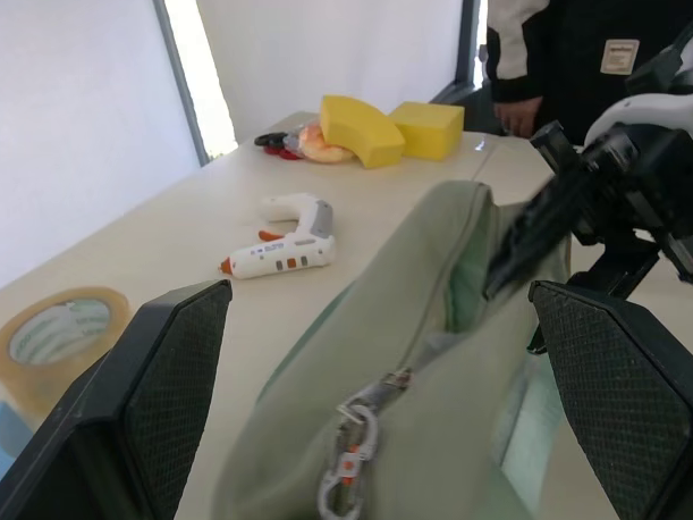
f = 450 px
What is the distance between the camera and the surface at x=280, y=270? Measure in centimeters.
About 45.2 centimeters
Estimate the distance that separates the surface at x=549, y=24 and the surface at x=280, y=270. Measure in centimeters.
About 61.9 centimeters
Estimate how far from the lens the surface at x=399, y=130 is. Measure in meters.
About 0.687 meters
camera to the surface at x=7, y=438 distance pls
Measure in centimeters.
About 26.4 centimeters
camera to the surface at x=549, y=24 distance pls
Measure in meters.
About 0.723 meters
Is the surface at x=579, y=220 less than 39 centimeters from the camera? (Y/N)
Y
